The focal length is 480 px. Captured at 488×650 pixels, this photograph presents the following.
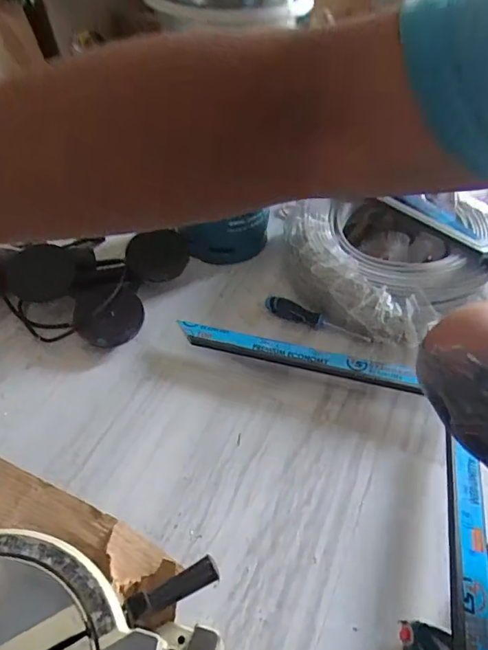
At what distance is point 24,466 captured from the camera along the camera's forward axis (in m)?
0.678

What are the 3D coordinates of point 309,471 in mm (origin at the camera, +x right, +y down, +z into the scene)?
(96, 214, 696)

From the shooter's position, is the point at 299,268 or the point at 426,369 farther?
the point at 299,268

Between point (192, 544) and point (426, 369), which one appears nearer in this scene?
point (426, 369)

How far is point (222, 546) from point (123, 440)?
0.671ft

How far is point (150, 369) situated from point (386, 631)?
50.6 cm

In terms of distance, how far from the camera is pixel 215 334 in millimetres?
815

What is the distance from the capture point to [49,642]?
1.599 ft

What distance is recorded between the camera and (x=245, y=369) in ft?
2.753

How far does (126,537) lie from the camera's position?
0.599 m

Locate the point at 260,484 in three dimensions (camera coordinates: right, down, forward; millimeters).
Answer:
(23, 227, 678)

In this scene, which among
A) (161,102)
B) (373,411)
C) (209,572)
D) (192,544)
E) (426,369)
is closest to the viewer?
(161,102)

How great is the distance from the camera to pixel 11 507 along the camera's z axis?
25.08 inches

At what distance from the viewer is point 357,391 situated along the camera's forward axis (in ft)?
2.617

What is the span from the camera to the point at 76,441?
2.276ft

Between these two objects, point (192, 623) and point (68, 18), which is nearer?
point (192, 623)

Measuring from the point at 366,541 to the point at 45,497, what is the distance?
0.433m

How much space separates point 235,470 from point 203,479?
4.9 cm

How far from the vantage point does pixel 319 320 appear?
88.5 cm

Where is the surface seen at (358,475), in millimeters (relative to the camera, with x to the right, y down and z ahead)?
(167, 219, 692)

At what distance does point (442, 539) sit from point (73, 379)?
598mm

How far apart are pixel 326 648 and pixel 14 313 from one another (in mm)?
730

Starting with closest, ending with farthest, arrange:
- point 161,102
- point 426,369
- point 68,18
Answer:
point 161,102 → point 426,369 → point 68,18
